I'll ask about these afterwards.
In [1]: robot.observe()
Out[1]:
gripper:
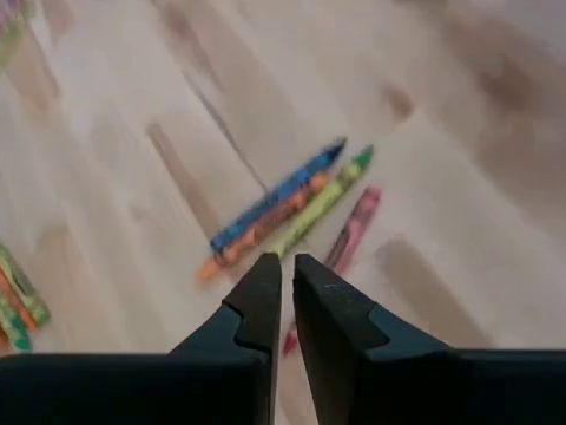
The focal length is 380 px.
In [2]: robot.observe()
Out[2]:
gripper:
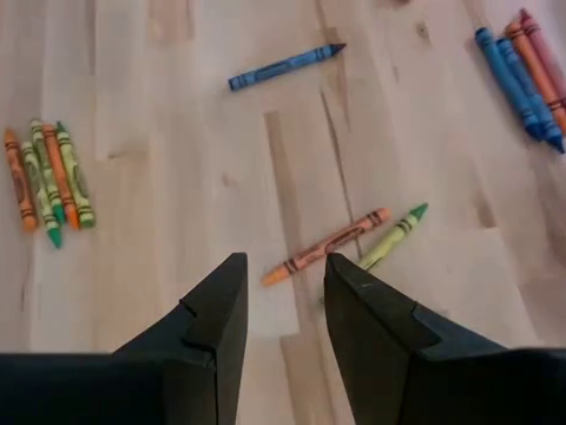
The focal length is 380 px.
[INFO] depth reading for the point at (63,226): 10.3 in.
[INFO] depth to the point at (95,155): 11.0 in.
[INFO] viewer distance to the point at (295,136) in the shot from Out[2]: 10.7 in.
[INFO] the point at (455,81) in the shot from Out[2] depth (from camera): 10.9 in.
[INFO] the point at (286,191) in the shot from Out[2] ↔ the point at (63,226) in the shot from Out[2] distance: 6.3 in.
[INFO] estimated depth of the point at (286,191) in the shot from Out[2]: 10.2 in.
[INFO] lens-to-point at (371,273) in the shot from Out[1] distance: 7.3 in.
